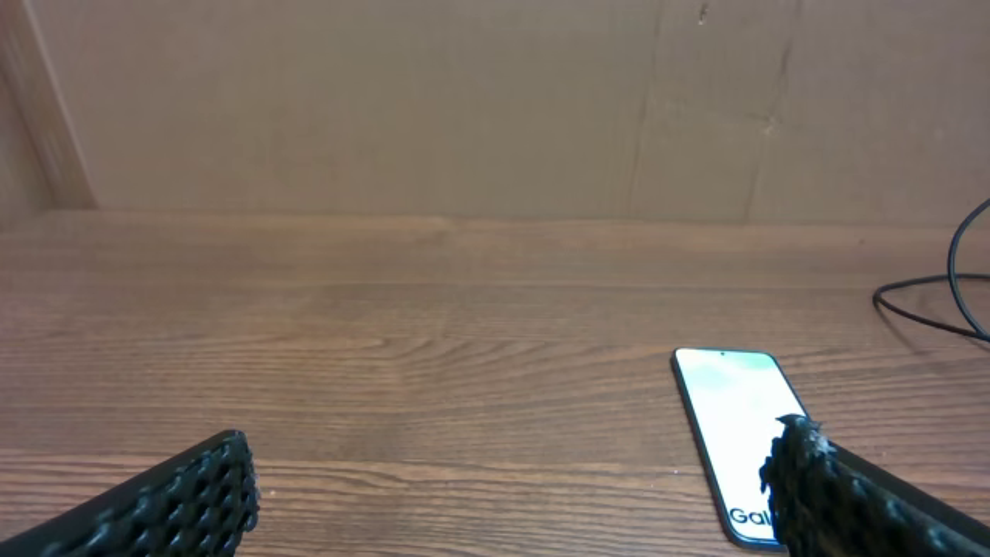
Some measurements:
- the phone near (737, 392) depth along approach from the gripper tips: 20.4 centimeters
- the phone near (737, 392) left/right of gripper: Right
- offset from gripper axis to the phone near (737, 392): 16.5 centimeters to the right, 14.8 centimeters down
